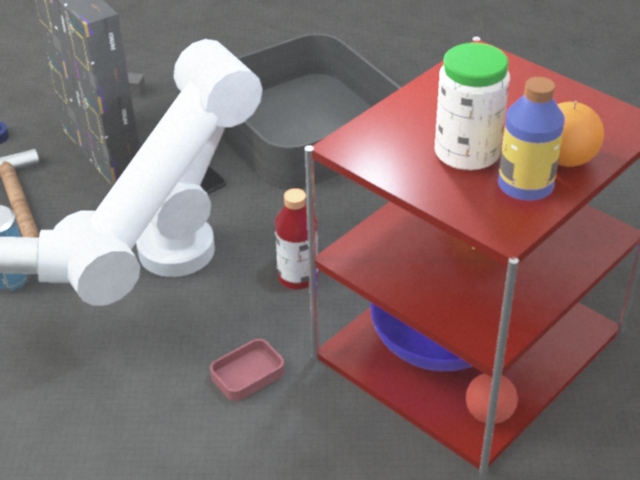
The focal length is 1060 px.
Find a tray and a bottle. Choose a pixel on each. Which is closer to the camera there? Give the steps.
Tray: at (247, 369), depth ≈ 146.5 cm
Bottle: at (532, 142), depth ≈ 111.3 cm
Compare the depths: 111.3 < 146.5
Answer: bottle
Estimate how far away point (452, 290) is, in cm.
131.1
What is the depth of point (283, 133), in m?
1.878
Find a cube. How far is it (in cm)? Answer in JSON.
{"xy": [136, 84], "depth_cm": 195.5}
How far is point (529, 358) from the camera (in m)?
1.459
